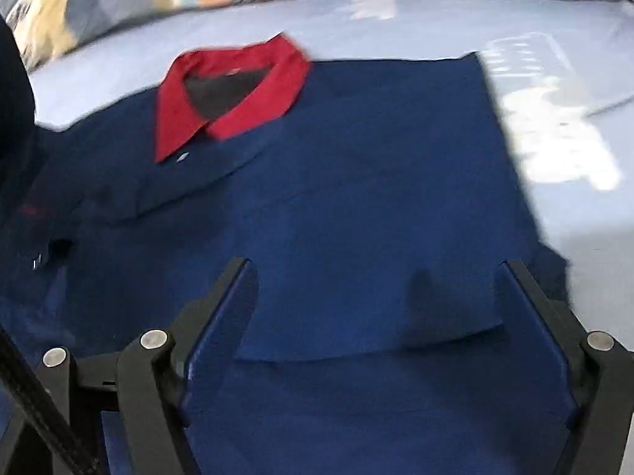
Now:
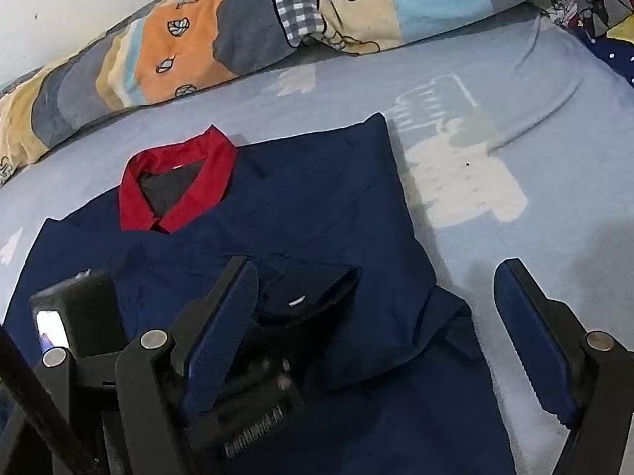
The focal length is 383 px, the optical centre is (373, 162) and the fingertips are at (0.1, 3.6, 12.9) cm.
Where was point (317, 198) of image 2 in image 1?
[405, 127]
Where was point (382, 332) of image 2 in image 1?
[475, 286]
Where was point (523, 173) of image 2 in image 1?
[616, 145]
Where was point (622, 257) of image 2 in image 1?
out of view
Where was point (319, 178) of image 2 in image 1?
[408, 107]
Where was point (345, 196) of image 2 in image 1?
[438, 130]
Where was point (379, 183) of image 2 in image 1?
[477, 124]
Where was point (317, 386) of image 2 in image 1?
[394, 342]
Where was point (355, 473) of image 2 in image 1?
[425, 447]
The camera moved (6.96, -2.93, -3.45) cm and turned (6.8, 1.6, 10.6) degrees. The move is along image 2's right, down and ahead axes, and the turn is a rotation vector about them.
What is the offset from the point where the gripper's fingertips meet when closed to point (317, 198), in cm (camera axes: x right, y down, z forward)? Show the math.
In image 1: (405, 127)
Lens distortion: small
Corrected for the turn = (405, 127) rotated by (-6.8, -1.6, -10.6) degrees = (391, 168)
Shift in x = 391 - 317 = 74 px
Pixels from centre = 391 - 373 = 18 px
Depth = (focal length * move right - pixels from centre * move ahead) / shift = (383 * 6.96 - 18 * (-3.45)) / 74 = (2665.68 - (-62.1)) / 74 = 2727.78 / 74 = 36.9 cm
Right of the camera = (x - centre x) * depth / focal length = (317 - 373) * 36.9 / 383 = -5.4 cm
Down from the camera = (y - centre y) * depth / focal length = (198 - 162) * 36.9 / 383 = 3.5 cm
Offset = (right, down, depth) - fingertips = (-5.4, 3.5, 36.9) - (0.1, 3.6, 12.9) = (-5.5, -0.1, 24.0) cm
Would closing now pinch that exact spot? no
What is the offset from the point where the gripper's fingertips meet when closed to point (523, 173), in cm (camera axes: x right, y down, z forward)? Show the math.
In image 1: (616, 145)
Lens distortion: too large to triangulate
Depth by eye ≈ 34.3 cm
Right of the camera ≈ 14.1 cm
Down from the camera ≈ 1.0 cm
Offset = (right, down, depth) - fingertips = (14.1, 1.0, 34.3) - (0.1, 3.6, 12.9) = (14.0, -2.6, 21.4) cm
Would closing now pinch that exact spot? no
